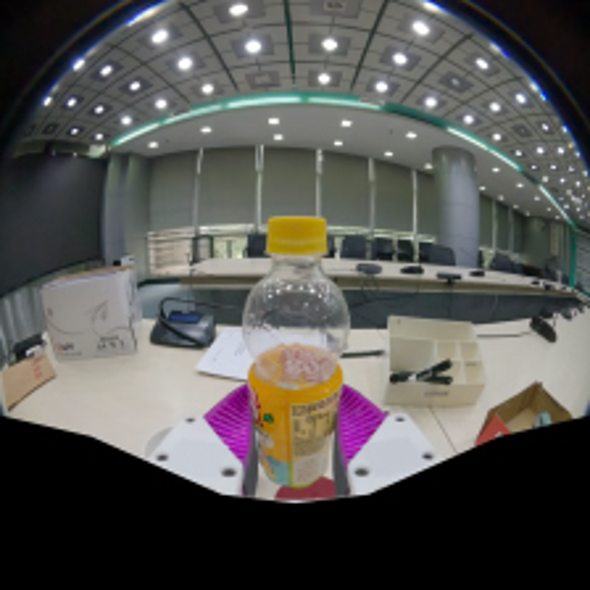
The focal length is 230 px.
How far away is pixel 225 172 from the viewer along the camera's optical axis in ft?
14.72

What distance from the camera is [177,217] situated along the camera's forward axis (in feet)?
15.03

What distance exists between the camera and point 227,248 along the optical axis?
4917mm

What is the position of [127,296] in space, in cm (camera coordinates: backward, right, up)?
(-48.9, -44.3, -0.6)

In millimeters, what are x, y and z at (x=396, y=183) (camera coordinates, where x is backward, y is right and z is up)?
(-5115, 2648, 2915)

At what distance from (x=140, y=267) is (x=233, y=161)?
3150 millimetres

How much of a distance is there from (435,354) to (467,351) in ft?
0.30

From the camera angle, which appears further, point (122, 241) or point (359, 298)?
point (122, 241)

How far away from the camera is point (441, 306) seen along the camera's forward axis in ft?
5.75

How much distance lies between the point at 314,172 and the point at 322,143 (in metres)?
0.76

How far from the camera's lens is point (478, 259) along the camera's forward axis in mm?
3449

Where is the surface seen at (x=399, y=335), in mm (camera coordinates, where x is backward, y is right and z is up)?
(-470, 230, -92)

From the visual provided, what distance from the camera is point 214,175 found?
14.644ft

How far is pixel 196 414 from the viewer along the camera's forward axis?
1.093 ft

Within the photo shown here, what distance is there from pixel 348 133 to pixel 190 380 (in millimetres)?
4656

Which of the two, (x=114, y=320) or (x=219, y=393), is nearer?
(x=219, y=393)

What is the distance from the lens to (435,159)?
11.130 feet

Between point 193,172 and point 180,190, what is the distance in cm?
52.0

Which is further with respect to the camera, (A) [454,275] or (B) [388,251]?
(B) [388,251]

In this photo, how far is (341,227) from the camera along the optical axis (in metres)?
5.28

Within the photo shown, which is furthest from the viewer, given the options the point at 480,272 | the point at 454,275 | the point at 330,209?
the point at 330,209

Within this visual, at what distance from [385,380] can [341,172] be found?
217.53 inches

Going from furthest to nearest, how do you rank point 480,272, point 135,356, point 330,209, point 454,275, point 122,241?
point 330,209
point 122,241
point 480,272
point 454,275
point 135,356
